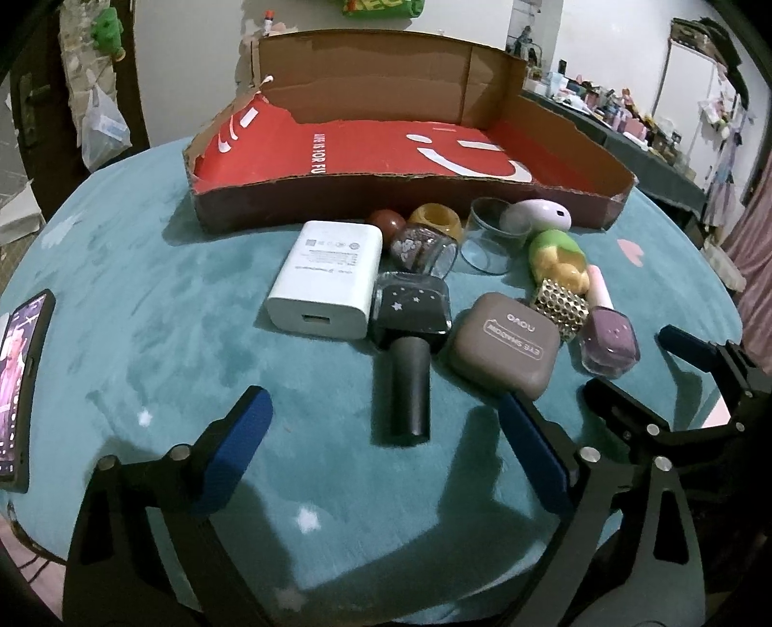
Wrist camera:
Q: Please tell me whether the matte black cylinder near (403, 381) or the torn red-lined cardboard box near (483, 193) is farther from the camera. Answer in a sentence.
A: The more distant is the torn red-lined cardboard box.
Q: Can you estimate how far the teal plush table near (145, 314) is from the matte black cylinder near (403, 381)? Tell me briefly.
A: Best guess: 14.8 centimeters.
Q: What width must the gripper clear to close on the matte black cylinder near (403, 381)? Tell me briefly.
A: Close to 1.4 centimeters.
